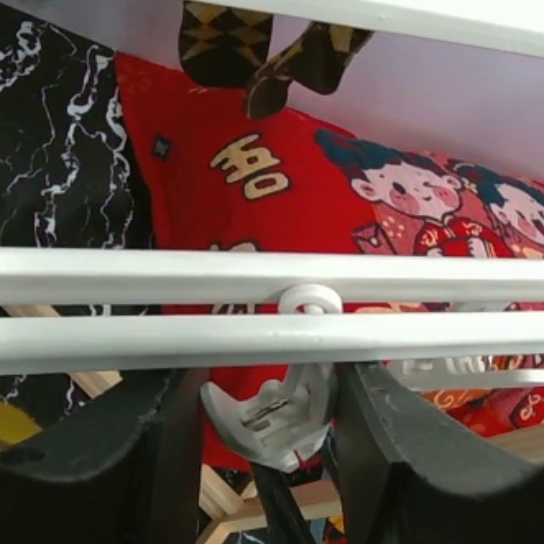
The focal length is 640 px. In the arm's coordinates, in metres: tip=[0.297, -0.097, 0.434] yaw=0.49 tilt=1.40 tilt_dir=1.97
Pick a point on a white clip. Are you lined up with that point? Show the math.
White clip: at (278, 428)
Spot straight below the gripper: (275, 345)
Gap right in the image ~ -0.004 m
Gap up in the image ~ -0.022 m
Image right, in the arm's axes = (cos(yaw), sin(yaw)) = (cos(0.49), sin(0.49)) = (0.882, 0.471)
Image up, in the arm's axes = (-sin(yaw), cos(yaw)) = (-0.471, 0.882)
Move = gap right * image right + gap up * image up = -0.004 * (0.882, 0.471) + (-0.022) * (-0.471, 0.882) = (0.007, -0.021) m
Target = tip + move = (0.297, -0.097) + (0.007, -0.021) = (0.304, -0.118) m
Length of the move = sqrt(0.007**2 + (-0.021)**2) = 0.022 m
Lined up (within 0.02 m)? 0.022 >= 0.02, so no
